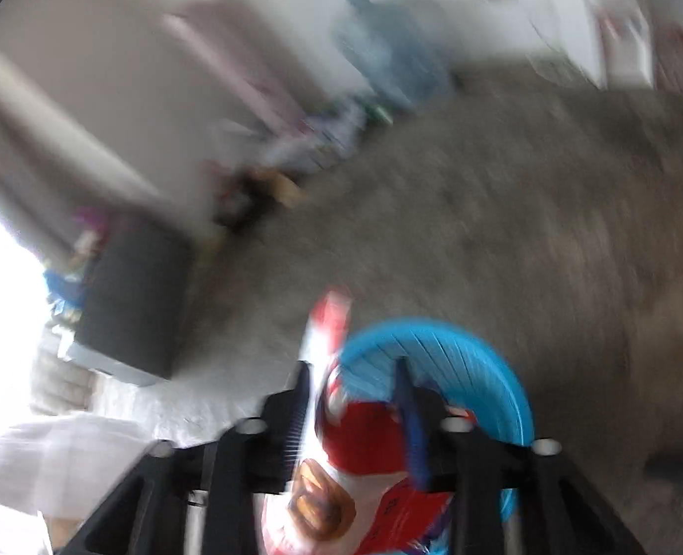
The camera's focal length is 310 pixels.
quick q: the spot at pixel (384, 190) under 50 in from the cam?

yes

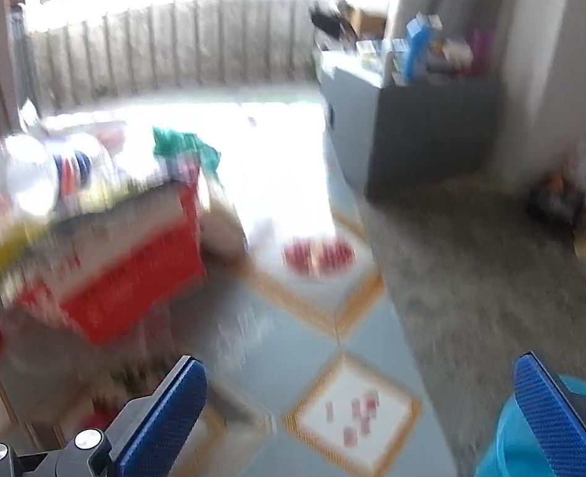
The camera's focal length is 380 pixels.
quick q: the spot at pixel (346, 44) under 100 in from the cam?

yes

